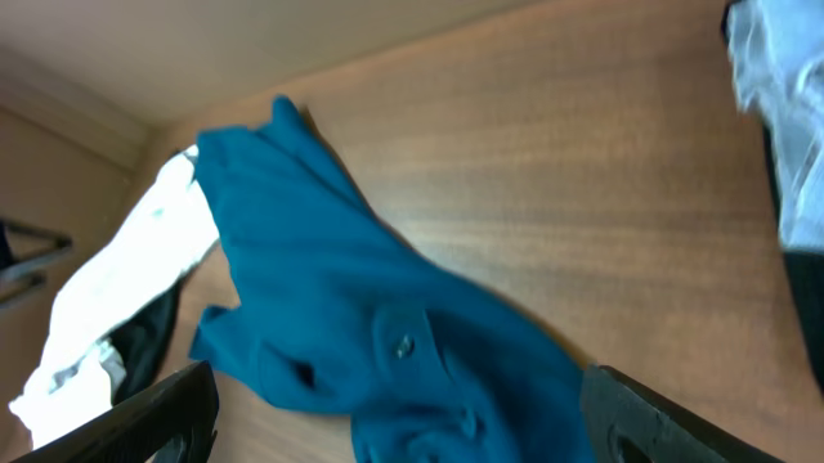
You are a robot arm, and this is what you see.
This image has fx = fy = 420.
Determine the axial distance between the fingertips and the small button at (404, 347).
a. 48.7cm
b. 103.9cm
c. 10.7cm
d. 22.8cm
c.
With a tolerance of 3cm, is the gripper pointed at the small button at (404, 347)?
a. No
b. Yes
a.
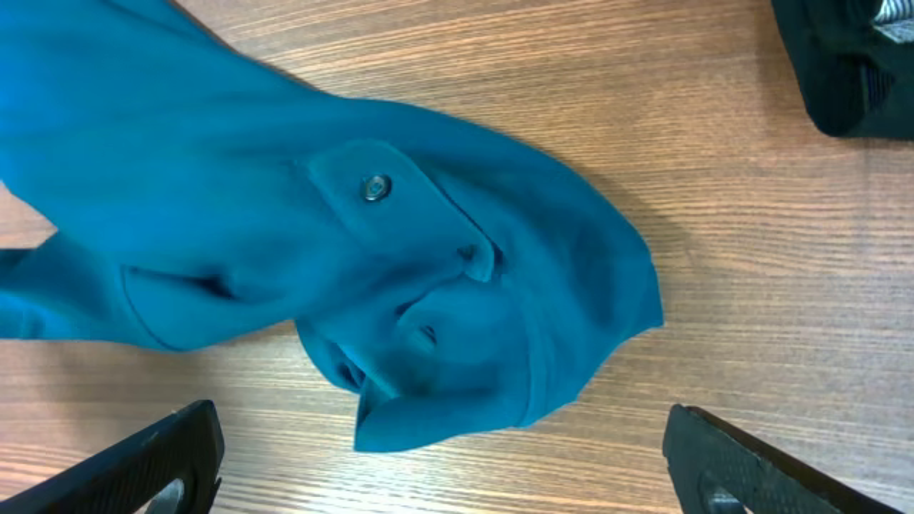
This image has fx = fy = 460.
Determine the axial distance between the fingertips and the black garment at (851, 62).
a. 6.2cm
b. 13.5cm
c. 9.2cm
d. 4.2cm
b.
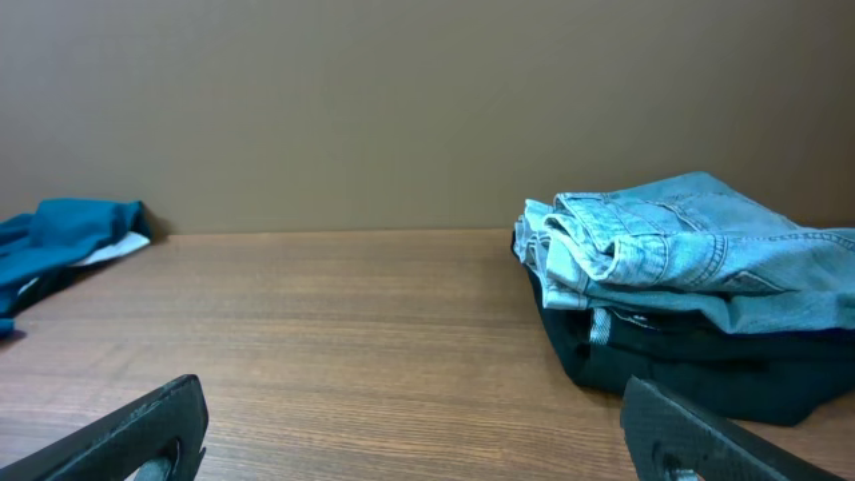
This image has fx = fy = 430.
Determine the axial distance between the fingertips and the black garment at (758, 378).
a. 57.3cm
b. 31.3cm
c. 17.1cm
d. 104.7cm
c.
